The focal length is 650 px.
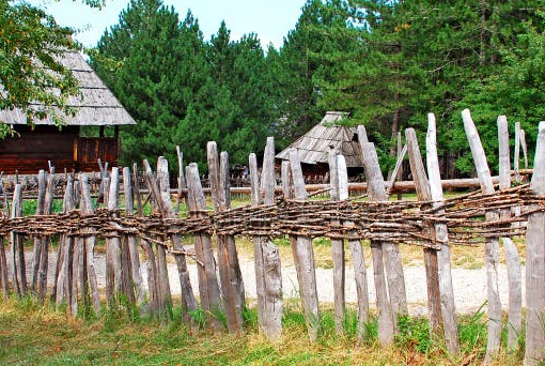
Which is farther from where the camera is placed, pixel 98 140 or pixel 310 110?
pixel 310 110

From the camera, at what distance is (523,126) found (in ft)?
59.1

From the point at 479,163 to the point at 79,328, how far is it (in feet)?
13.3

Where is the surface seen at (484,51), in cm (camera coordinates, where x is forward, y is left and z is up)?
(2135, -696, 429)

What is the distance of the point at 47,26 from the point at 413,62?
1492 centimetres

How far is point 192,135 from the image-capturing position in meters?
27.3

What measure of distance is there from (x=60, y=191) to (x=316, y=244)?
9.75 m

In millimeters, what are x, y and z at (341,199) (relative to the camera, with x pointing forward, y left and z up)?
(4728, -504, -122)

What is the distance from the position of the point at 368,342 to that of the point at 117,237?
8.88ft

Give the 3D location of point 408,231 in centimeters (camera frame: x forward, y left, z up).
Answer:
(434, -92, -33)

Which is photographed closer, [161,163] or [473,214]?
[473,214]

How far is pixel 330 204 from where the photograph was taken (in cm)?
474

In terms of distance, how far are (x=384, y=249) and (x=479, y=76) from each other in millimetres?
18012

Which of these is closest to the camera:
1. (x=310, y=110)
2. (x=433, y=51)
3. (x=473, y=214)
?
(x=473, y=214)

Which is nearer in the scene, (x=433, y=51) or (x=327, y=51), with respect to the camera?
(x=433, y=51)

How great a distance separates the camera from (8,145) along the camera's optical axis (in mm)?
21618

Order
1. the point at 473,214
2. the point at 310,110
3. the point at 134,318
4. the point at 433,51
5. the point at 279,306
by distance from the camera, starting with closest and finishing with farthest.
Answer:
1. the point at 473,214
2. the point at 279,306
3. the point at 134,318
4. the point at 433,51
5. the point at 310,110

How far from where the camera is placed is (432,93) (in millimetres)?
22185

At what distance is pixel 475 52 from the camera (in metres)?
21.8

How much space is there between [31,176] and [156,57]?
30.2 ft

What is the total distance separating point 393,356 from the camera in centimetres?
434

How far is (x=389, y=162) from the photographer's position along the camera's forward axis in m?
25.2

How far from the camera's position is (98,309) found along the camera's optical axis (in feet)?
20.8
